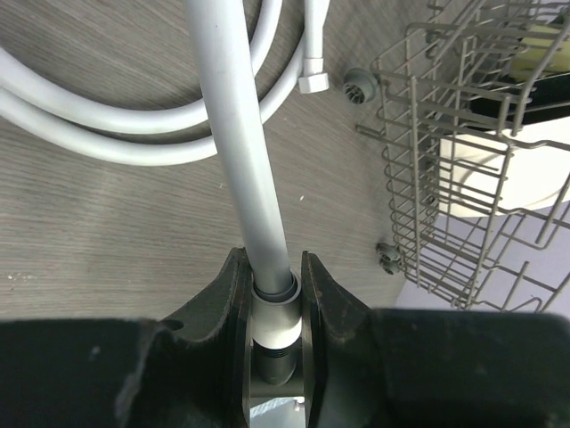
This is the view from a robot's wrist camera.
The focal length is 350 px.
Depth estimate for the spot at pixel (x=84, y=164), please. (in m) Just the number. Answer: 0.207
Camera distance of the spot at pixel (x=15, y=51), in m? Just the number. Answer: 0.165
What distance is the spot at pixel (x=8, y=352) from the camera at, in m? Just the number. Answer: 0.032
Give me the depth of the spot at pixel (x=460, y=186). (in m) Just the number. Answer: 0.525
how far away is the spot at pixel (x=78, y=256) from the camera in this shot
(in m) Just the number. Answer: 0.227
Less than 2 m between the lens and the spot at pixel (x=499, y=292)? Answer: Yes
